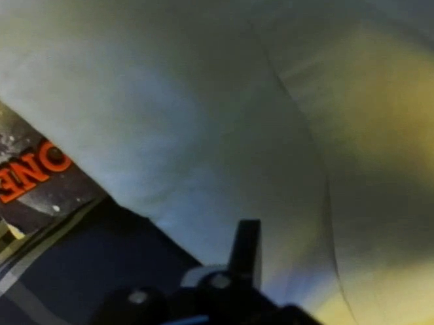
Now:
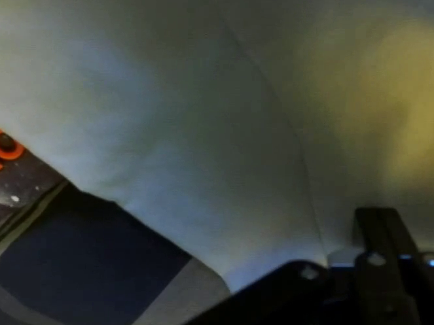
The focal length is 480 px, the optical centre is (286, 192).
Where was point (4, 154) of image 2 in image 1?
[52, 166]
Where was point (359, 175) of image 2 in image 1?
[378, 209]
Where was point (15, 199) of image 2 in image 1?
[56, 208]
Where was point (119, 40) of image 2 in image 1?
[171, 71]
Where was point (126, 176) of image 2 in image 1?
[162, 194]
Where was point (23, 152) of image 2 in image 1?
[70, 165]
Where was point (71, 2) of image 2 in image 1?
[132, 35]
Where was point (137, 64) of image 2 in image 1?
[185, 93]
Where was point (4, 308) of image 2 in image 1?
[29, 313]
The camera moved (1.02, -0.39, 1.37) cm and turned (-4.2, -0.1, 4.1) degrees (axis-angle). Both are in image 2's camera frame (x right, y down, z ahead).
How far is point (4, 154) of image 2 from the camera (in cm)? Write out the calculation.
Same point in image 1: (52, 166)
Lens distortion: small
Corrected for the turn = (52, 166) rotated by (4.2, 0.1, -4.1) degrees = (49, 147)
Parallax in x = 49 - 4 = 45 px
Pixels from centre = 49 - 286 = -237 px
Depth = (focal length × move right - pixels from centre × move ahead) / parallax = (480 × 1.02 - (-237) × 1.37) / 45 = (489.6 - (-324.69)) / 45 = 814.29 / 45 = 18.1 cm
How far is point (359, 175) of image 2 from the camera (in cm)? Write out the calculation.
Same point in image 1: (378, 209)
Lens distortion: small
Corrected for the turn = (378, 209) rotated by (4.2, 0.1, -4.1) degrees = (379, 167)
Parallax in x = 379 - 359 = 20 px
Pixels from centre = 379 - 286 = 93 px
Depth = (focal length × move right - pixels from centre × move ahead) / parallax = (480 × 1.02 - 93 × 1.37) / 20 = (489.6 - 127.41) / 20 = 362.19 / 20 = 18.1 cm
